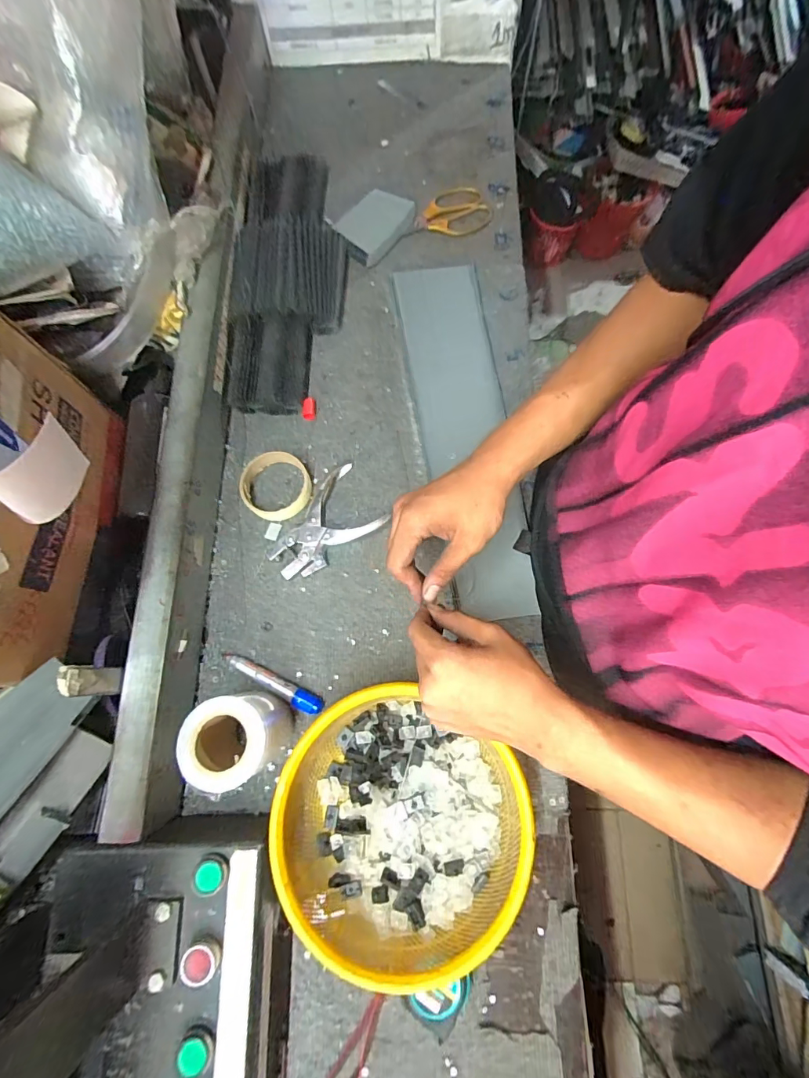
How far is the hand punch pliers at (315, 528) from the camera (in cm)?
55.7
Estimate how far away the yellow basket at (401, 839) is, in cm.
42.9
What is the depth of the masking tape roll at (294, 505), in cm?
56.8
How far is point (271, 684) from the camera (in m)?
0.496
